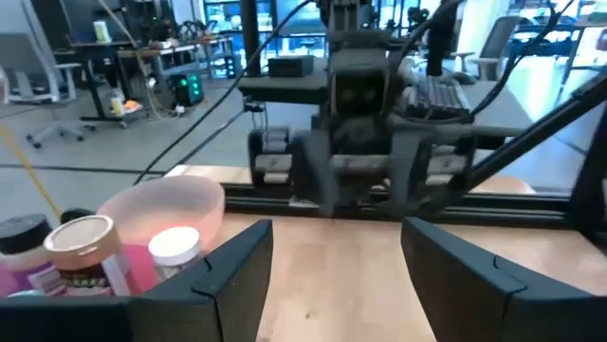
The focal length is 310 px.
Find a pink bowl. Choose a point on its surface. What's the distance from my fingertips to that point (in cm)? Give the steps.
Where the fingertips would meet: at (334, 227), depth ≈ 11.0 cm
Pink bowl: at (169, 202), depth ≈ 49.8 cm
Forward = object depth - fingertip depth = 49.8 - 11.0 = 38.8 cm
Right of the fingertips ≈ -23.2 cm
Down from the fingertips ≈ 2.8 cm
Distance = √(forward² + right² + down²) = √(38.8² + (-23.2)² + 2.8²) = 45.3 cm
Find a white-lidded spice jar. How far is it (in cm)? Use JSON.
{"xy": [174, 246], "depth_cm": 28.5}
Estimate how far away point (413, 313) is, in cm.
33.6
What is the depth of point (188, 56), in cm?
472.1
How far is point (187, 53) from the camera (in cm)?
468.4
